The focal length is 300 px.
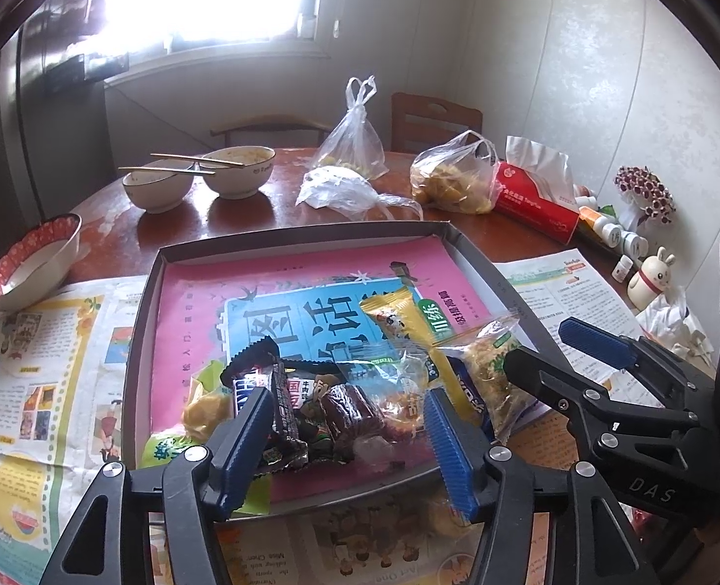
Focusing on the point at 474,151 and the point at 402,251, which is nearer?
the point at 402,251

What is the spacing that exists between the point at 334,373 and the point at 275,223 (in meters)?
0.248

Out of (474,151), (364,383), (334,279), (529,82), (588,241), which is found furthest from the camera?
(529,82)

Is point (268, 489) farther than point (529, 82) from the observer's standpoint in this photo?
No

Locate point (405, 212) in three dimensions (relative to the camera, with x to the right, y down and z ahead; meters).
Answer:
(0.053, -0.093, 0.346)

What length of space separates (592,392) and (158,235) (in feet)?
1.416

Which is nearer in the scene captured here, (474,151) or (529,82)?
(474,151)

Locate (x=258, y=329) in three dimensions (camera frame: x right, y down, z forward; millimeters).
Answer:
(-77, 28, 220)

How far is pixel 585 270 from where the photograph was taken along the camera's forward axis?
14.61 inches

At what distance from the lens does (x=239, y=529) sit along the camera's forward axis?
12.1 centimetres

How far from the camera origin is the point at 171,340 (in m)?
0.195

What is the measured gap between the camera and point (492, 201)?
0.449m

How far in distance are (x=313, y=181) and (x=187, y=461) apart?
0.362 m

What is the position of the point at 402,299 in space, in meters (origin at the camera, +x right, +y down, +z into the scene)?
(0.030, 0.005, 0.211)

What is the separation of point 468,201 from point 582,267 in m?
0.208

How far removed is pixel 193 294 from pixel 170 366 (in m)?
0.073

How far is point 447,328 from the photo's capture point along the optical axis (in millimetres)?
248

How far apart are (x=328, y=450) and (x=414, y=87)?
144.3 centimetres

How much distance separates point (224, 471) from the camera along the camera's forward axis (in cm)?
6.4

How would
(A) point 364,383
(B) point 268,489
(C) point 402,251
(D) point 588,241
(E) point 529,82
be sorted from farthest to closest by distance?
1. (E) point 529,82
2. (D) point 588,241
3. (C) point 402,251
4. (A) point 364,383
5. (B) point 268,489

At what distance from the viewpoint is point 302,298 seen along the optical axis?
0.249 m

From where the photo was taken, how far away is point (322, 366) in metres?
0.178

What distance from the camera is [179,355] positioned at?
0.189m
